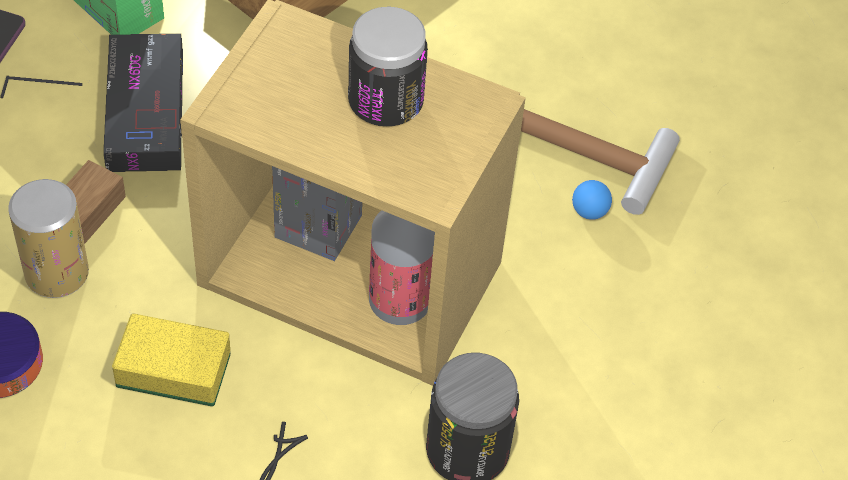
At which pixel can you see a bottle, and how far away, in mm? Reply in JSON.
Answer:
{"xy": [400, 269], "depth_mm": 1682}

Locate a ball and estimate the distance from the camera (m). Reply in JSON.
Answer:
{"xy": [592, 199], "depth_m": 1.838}

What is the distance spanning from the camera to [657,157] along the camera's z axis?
189.2 centimetres

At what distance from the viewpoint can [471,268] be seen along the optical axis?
5.530ft

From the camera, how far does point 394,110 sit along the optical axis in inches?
61.42

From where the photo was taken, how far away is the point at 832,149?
6.384ft

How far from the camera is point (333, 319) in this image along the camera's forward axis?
176.2 cm

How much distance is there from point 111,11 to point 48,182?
31.5 cm

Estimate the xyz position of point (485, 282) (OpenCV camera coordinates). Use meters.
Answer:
(0.064, 0.044, 1.788)

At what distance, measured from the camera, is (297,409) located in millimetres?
1714

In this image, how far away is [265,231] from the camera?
1823 millimetres

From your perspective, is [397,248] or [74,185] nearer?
[397,248]

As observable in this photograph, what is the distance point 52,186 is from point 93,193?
4.26 inches

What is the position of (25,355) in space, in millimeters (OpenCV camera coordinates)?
(-392, 114, 1694)

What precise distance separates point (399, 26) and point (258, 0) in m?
0.49

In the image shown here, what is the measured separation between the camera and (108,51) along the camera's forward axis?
6.346ft

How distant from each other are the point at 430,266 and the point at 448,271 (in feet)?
0.39

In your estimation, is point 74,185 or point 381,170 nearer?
point 381,170

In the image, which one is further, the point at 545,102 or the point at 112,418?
the point at 545,102
